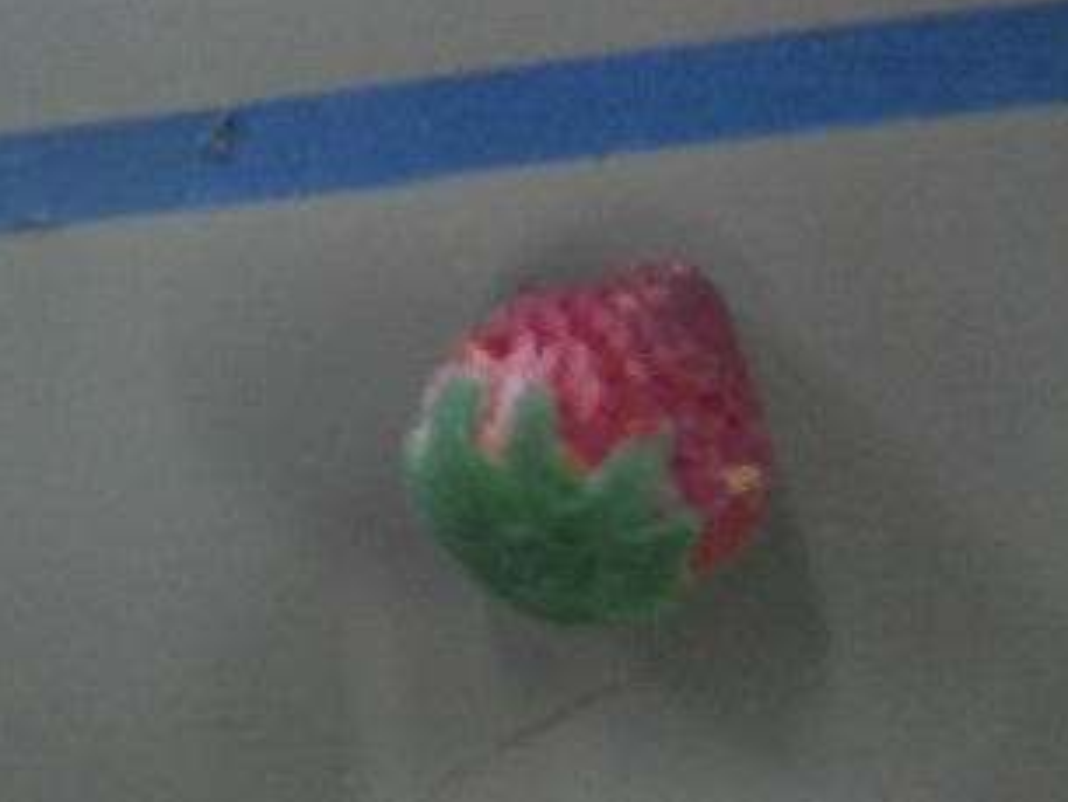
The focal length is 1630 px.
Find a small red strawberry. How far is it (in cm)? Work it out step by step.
Pixel: (590, 453)
Endpoints: (415, 497), (763, 416)
Apparent size = sqrt((763 - 415)^2 + (497 - 416)^2) = 357 px
Actual size ≈ 3.3 cm
Depth = focal length * actual size / apparent size = 1630 * 3.3 / 357 = 15.1 cm
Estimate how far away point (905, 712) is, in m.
0.165
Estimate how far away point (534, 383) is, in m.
0.139
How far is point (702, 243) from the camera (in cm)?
16.3
